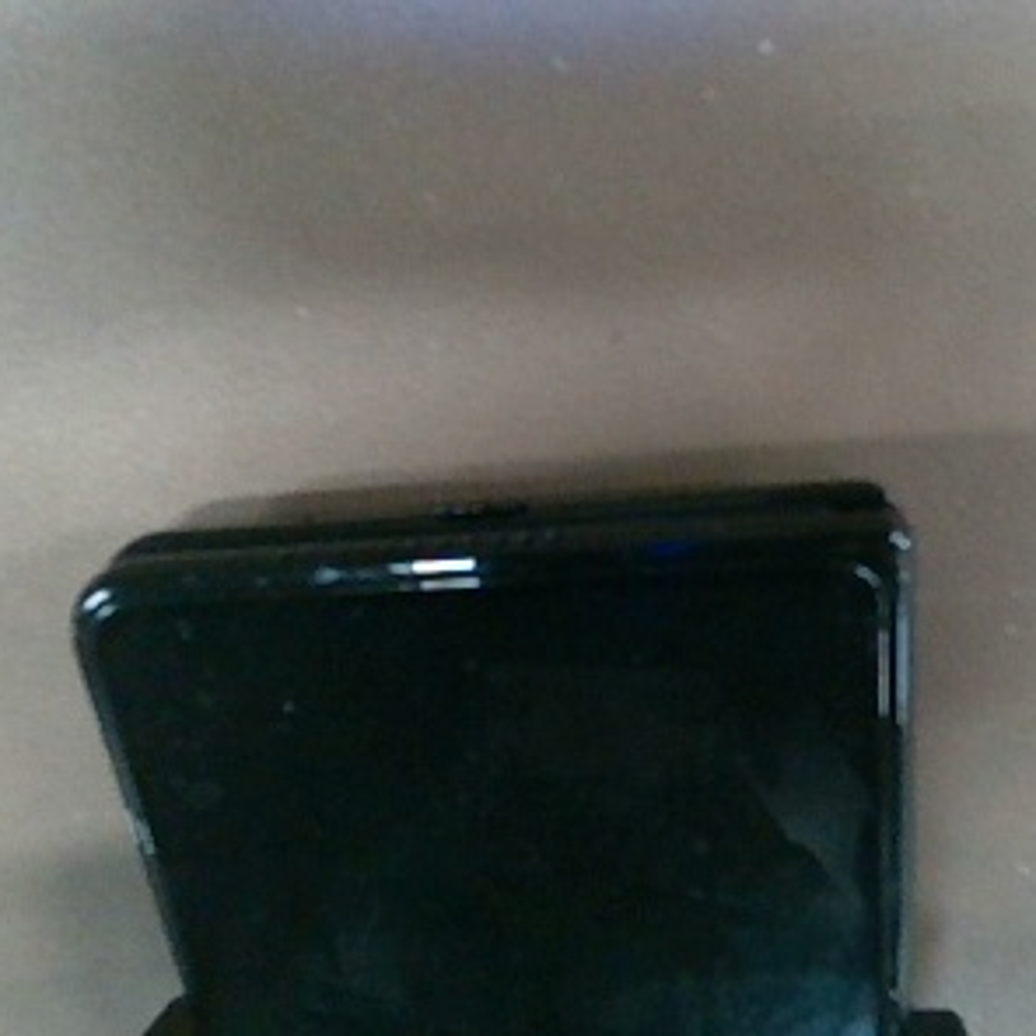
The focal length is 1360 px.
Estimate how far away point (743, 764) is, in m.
0.120
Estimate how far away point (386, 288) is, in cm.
11.8
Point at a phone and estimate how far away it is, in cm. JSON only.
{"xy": [512, 789], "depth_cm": 12.1}
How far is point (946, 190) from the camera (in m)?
0.114
